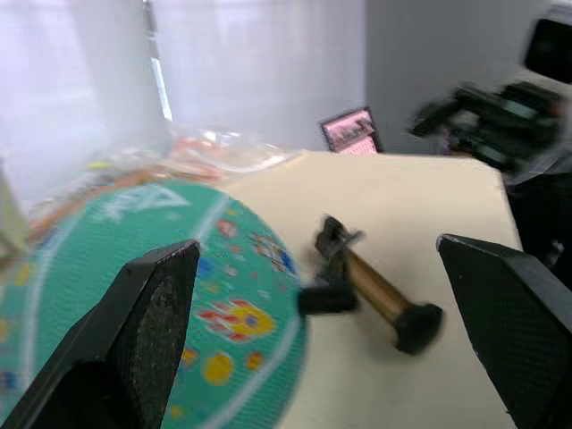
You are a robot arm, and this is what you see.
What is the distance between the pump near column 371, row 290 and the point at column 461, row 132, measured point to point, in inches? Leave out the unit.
6.3
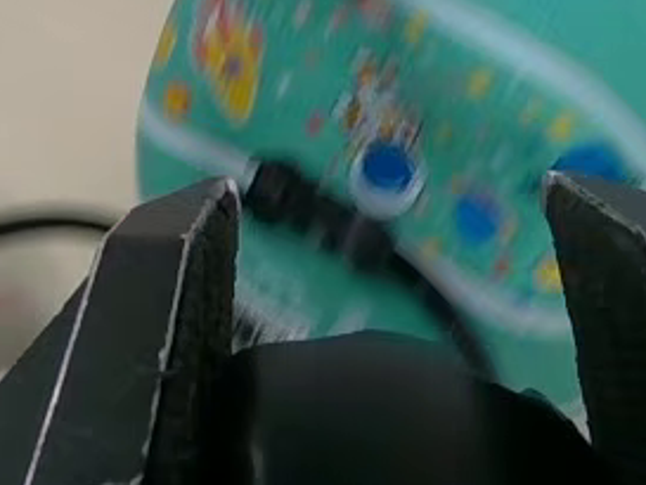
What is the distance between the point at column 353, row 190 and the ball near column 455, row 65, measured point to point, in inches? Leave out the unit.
1.5
